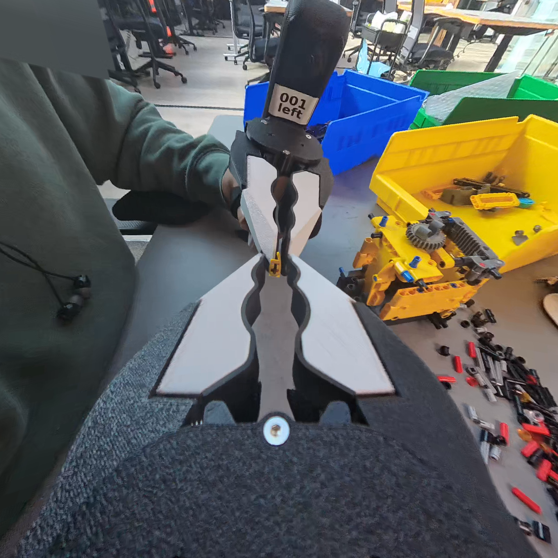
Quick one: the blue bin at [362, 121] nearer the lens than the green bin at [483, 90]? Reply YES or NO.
YES.
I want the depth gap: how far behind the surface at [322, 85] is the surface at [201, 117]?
Along the optical axis, the surface at [201, 117] lies beyond the surface at [322, 85] by 87.6 inches.
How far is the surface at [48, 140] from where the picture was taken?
The camera depth at the surface at [48, 140] is 8.0 inches.
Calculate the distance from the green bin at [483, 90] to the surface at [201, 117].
The direct distance between the green bin at [483, 90] and the surface at [201, 117] works out to 104.3 inches.
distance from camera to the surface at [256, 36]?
Relative to the camera, the surface at [256, 36] sits at a depth of 104.7 inches.
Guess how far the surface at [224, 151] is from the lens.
From the viewpoint of this photo, the surface at [224, 151] is 11.7 inches away.
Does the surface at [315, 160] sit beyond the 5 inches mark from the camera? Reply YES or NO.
YES.
